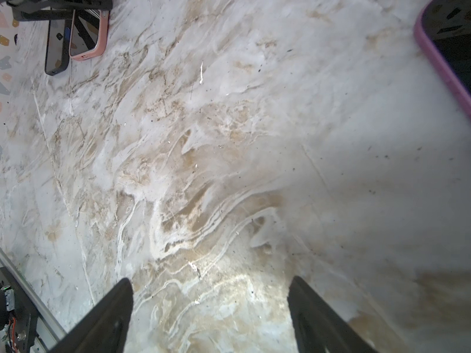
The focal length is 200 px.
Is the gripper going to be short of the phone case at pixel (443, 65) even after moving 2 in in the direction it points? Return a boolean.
False

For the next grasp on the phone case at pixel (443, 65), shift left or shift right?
Right

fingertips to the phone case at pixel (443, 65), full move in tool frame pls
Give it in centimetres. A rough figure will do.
Right: 11 cm; up: 9 cm; forward: 4 cm

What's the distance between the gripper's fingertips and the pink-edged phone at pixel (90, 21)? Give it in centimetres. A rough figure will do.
34 cm

